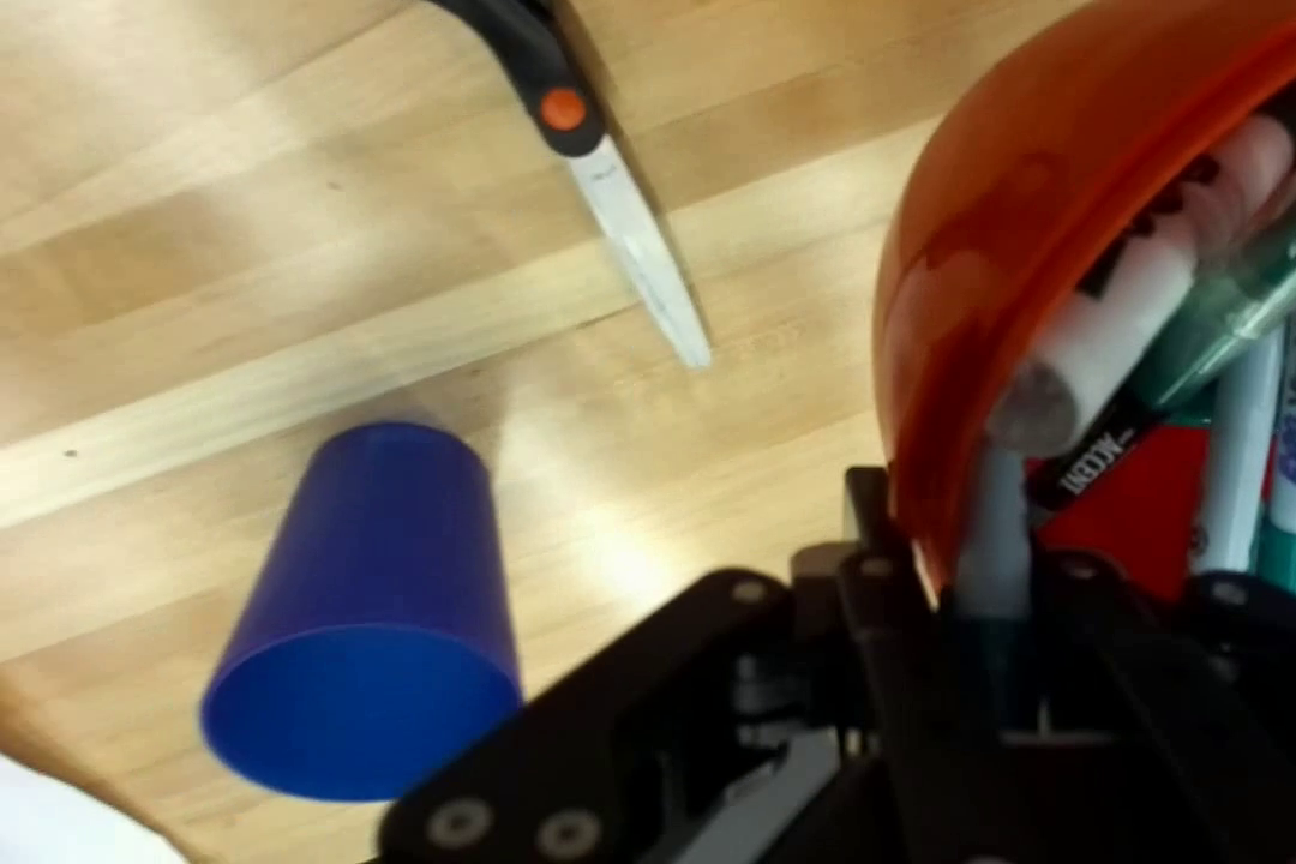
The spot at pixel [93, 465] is 0.0 cm above the tabletop.
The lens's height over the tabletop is 25.4 cm.
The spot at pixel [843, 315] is 0.0 cm above the tabletop.
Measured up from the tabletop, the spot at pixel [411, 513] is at 4.8 cm.
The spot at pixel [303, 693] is 7.0 cm above the tabletop.
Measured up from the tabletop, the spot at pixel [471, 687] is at 7.0 cm.
